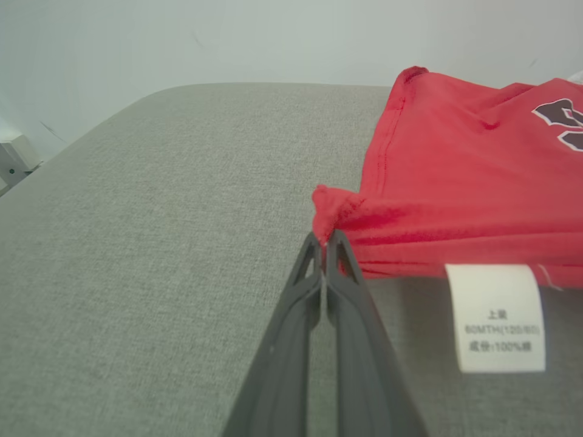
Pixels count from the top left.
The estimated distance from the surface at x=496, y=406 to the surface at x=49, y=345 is 20.6 centimeters.
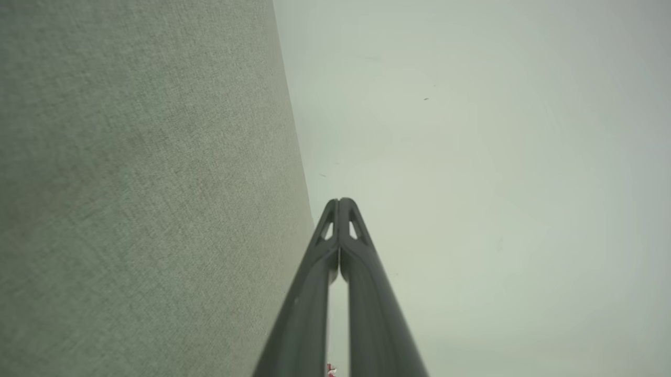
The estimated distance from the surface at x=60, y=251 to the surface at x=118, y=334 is 5.8 centimeters.
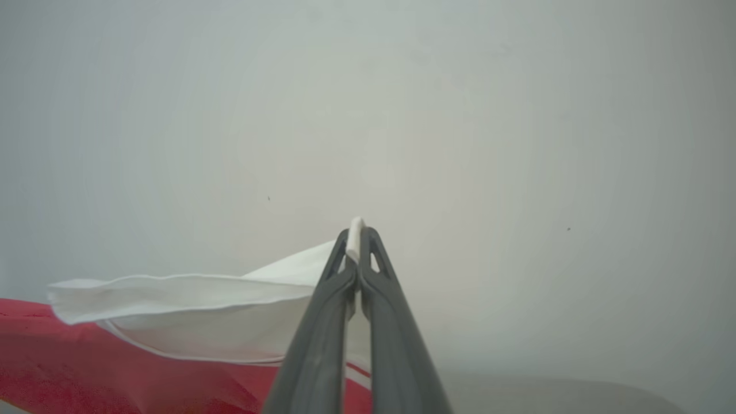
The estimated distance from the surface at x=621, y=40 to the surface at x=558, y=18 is 7.7 centimeters.
